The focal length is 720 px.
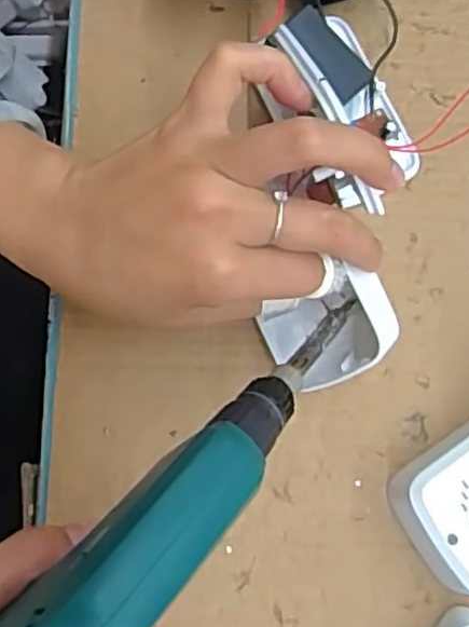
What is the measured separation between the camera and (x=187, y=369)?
0.338 meters

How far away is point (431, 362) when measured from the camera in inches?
13.70

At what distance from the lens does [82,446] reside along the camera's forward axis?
12.84 inches

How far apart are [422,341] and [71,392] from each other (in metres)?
0.166

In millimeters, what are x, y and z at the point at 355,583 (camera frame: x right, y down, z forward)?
(52, 116, 329)

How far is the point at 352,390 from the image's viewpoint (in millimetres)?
343

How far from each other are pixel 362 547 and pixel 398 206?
161 mm

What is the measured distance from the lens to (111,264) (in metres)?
0.265

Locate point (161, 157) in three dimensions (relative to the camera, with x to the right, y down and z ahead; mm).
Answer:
(-27, -58, 260)

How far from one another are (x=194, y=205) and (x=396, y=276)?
144 mm

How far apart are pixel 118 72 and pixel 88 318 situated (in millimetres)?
128

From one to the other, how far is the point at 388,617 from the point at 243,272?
176 mm

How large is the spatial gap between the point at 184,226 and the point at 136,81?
0.147 metres

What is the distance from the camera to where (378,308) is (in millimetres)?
298

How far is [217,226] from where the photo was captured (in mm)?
247

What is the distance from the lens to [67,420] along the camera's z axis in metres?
0.329

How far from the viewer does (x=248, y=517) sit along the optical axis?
0.330 m

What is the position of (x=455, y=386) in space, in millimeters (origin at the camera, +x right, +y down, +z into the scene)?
(103, 33, 347)
